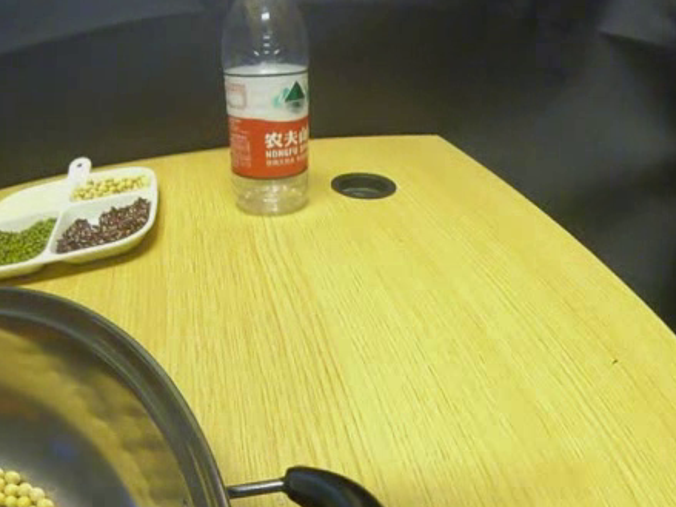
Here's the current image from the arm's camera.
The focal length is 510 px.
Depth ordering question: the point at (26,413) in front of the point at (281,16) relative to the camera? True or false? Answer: True
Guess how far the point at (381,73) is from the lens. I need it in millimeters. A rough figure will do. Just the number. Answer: 515
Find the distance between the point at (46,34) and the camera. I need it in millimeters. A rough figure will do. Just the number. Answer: 394
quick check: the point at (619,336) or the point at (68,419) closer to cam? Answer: point at (68,419)
